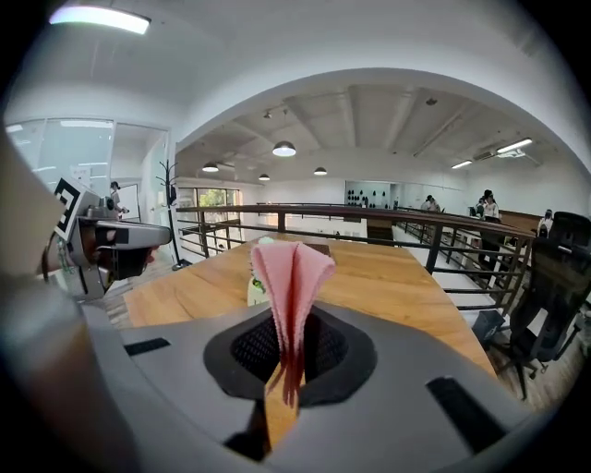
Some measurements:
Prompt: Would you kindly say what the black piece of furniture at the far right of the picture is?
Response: An office chair

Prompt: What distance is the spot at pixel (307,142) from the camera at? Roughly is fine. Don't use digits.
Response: one hundred seventy-six inches

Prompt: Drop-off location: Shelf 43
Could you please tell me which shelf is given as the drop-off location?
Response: Shelf 43

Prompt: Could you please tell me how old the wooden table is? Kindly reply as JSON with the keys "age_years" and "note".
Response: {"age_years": null, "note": "The table's age can't be told from the photo."}

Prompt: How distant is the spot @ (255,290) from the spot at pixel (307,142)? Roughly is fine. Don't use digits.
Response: two hundred eleven inches

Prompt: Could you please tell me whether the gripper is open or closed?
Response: Closed, holding something pink

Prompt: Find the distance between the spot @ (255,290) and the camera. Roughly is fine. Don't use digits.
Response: twelve inches

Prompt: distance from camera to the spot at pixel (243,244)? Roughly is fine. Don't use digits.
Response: thirty-one inches

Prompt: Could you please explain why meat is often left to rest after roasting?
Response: Resting lets the juices settle back through the meat, so less is lost when it is carved.

